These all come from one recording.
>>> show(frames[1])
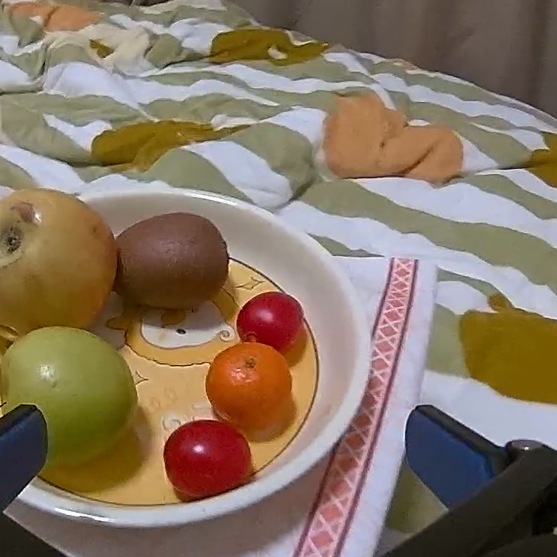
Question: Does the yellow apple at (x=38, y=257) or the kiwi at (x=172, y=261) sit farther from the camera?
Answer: the kiwi

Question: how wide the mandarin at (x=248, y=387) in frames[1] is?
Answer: 0.036 metres

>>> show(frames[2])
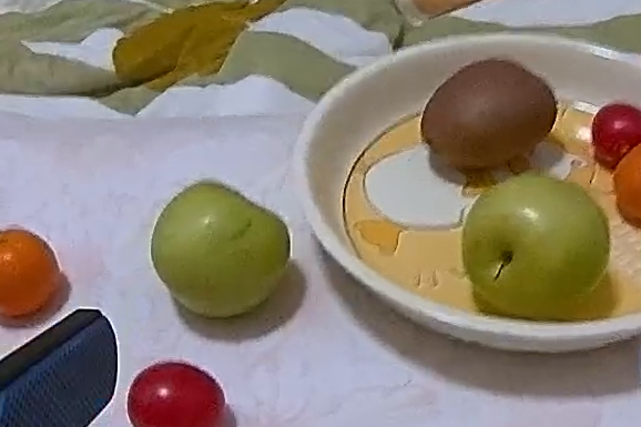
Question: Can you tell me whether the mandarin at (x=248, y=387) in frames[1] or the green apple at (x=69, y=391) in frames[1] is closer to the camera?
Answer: the green apple

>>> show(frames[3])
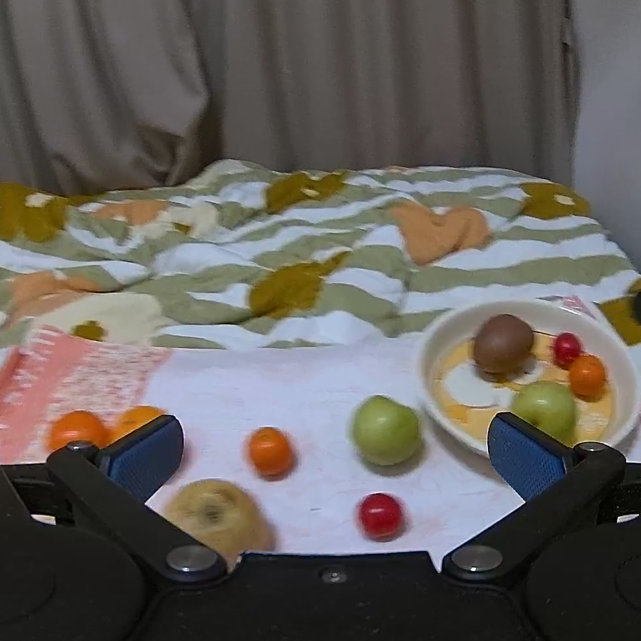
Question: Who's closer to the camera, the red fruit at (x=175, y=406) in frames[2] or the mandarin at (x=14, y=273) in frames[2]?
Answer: the red fruit

